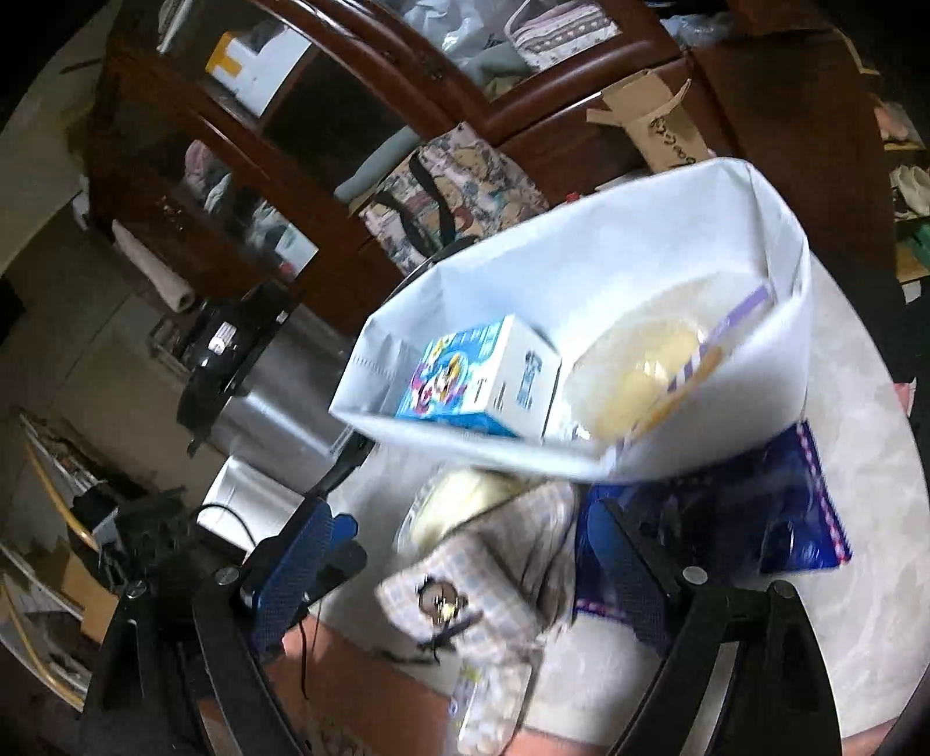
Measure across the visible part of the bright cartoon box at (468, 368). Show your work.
Actual span: about 11.6 cm
Opposite edges: (420, 360), (555, 384)
Span in the image = sqrt((555 - 420)^2 + (384 - 360)^2) = 137 px
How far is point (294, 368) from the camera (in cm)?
37.2
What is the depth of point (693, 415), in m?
0.110
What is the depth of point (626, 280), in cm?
21.9
